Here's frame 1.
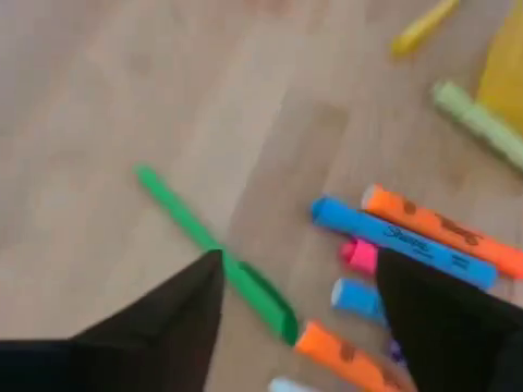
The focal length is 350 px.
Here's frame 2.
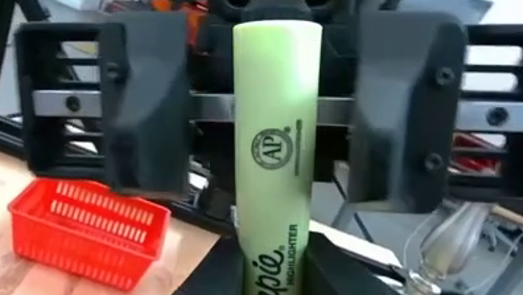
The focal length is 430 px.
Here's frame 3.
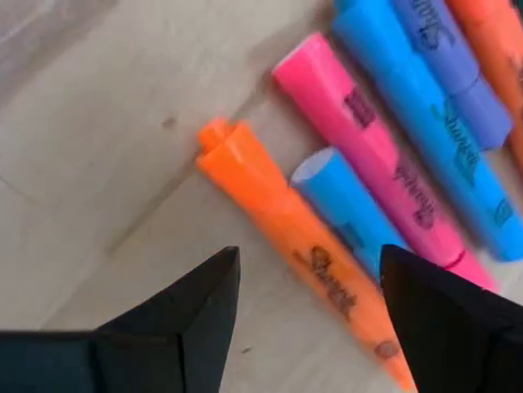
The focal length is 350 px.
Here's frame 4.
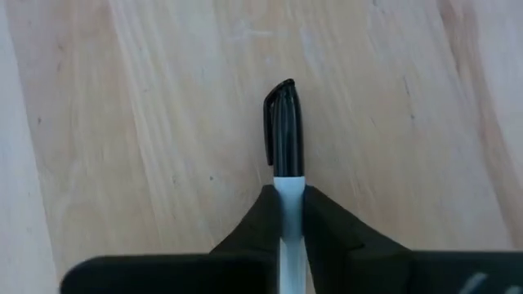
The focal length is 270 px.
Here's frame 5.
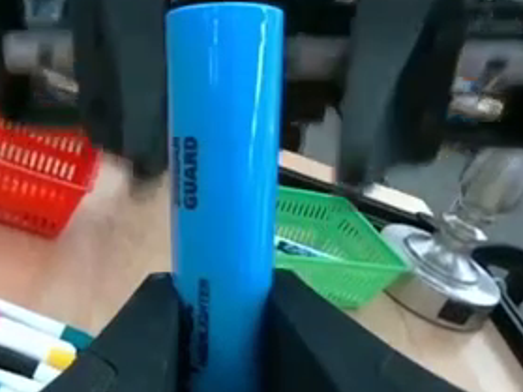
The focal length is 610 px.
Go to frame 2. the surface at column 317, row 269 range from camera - 8.3 cm.
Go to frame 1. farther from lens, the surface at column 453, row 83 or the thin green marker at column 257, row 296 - The surface at column 453, row 83.
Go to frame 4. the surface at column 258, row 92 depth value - 8.1 cm.
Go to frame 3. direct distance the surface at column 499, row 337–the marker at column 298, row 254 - 5.9 cm.
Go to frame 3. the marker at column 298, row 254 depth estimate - 10.8 cm.
